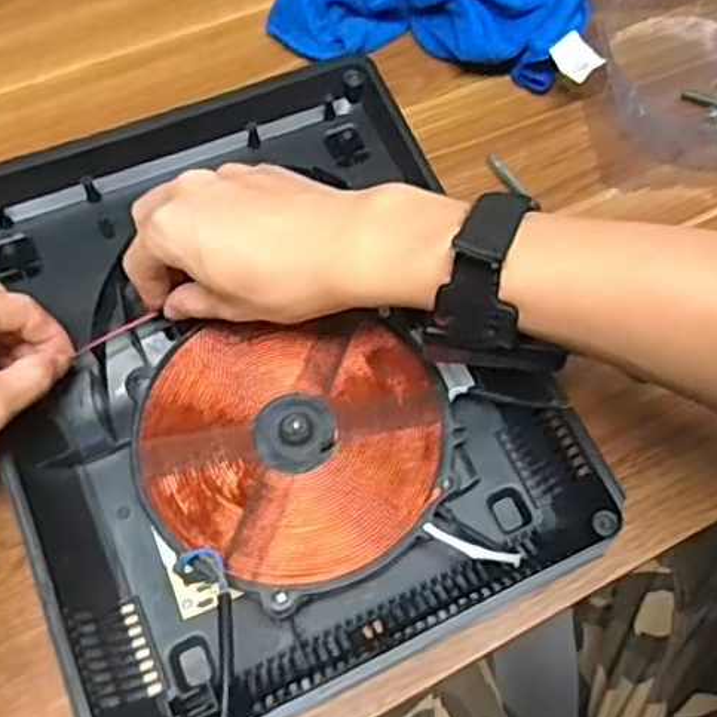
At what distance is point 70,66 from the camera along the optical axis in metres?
0.630

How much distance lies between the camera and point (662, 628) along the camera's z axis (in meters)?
0.556

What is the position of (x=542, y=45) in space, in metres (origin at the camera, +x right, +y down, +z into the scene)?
(0.126, -0.214, 0.575)

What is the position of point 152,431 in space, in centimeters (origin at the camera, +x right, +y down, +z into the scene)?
(-10.2, 3.7, 44.4)

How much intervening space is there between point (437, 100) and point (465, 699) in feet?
1.402

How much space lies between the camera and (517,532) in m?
0.455

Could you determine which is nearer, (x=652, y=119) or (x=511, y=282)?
(x=511, y=282)

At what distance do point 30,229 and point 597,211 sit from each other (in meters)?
0.359

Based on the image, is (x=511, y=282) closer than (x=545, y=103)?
Yes

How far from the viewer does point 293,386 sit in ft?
1.497

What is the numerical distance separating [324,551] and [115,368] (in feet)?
0.546

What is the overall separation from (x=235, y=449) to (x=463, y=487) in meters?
0.119

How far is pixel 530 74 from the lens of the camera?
59.6 centimetres

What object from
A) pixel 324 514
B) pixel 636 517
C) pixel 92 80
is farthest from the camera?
pixel 92 80

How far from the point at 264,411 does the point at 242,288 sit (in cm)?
8.4

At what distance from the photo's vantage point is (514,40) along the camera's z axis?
579 mm

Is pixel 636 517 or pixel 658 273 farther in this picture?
pixel 636 517

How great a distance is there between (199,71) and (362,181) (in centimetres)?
16.6

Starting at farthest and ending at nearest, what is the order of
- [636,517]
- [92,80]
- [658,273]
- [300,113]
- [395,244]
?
[92,80], [300,113], [636,517], [395,244], [658,273]

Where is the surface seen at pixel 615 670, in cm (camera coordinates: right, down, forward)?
(18.0, 21.9, 58.4)

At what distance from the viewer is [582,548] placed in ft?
1.400

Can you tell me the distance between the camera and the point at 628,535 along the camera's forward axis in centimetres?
48.0

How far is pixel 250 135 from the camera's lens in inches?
21.37
